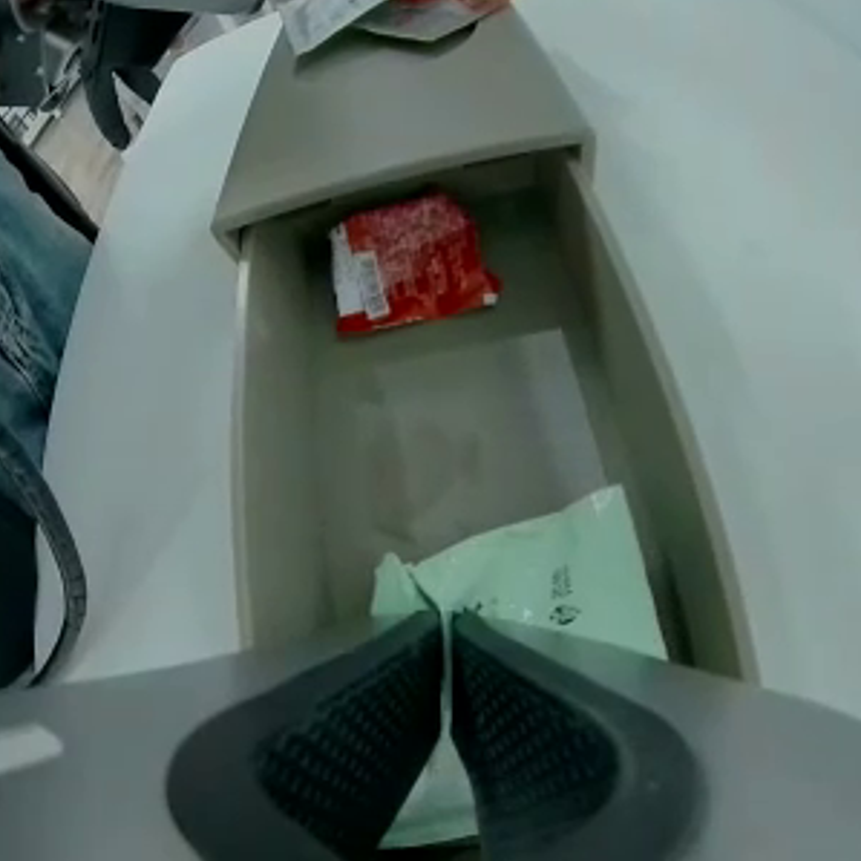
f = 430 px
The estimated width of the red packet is 5.7 cm.
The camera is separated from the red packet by 15.4 cm.
